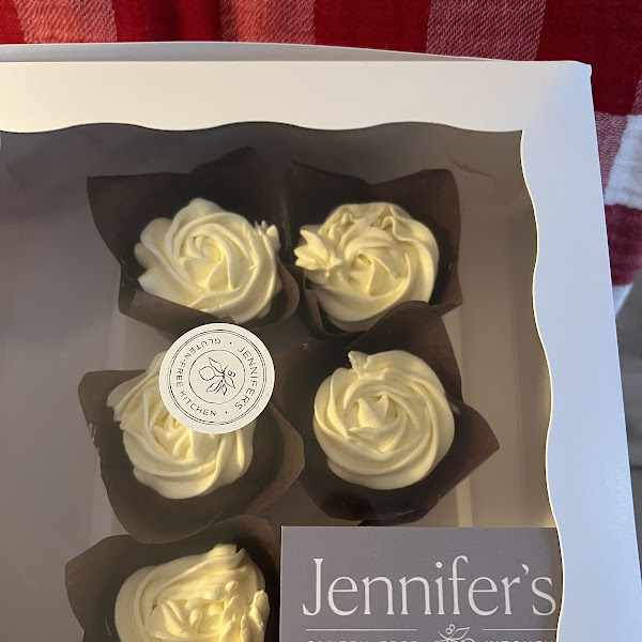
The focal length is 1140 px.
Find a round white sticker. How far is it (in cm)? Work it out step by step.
Position in the image: (216, 378)
Edges: (163, 399), (271, 356)
Span in the image = √((271 - 163)² + (399 - 356)²) = 116 px
True span ≈ 4.5 cm
Depth = focal length · true span / span in the image = 1140 · 4.5 / 116 = 44.2 cm
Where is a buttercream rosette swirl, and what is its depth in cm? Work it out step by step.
Position in the image: (174, 442)
Edges: (109, 395), (231, 483)
Span in the image = √((231 - 109)² + (483 - 395)²) = 150 px
True span ≈ 5.9 cm
Depth = focal length · true span / span in the image = 1140 · 5.9 / 150 = 44.8 cm
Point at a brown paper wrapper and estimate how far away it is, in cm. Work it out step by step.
Position in the image: (198, 509)
Edges: (100, 456), (286, 488)
Span in the image = √((286 - 100)² + (488 - 456)²) = 189 px
True span ≈ 7.4 cm
Depth = focal length · true span / span in the image = 1140 · 7.4 / 189 = 44.6 cm
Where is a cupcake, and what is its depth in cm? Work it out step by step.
Position in the image: (182, 458)
Edges: (90, 428), (285, 490)
Span in the image = √((285 - 90)² + (490 - 428)²) = 205 px
True span ≈ 8.0 cm
Depth = focal length · true span / span in the image = 1140 · 8.0 / 205 = 44.5 cm
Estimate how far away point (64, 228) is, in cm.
49.2
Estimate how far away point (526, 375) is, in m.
0.45
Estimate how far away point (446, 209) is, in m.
0.49
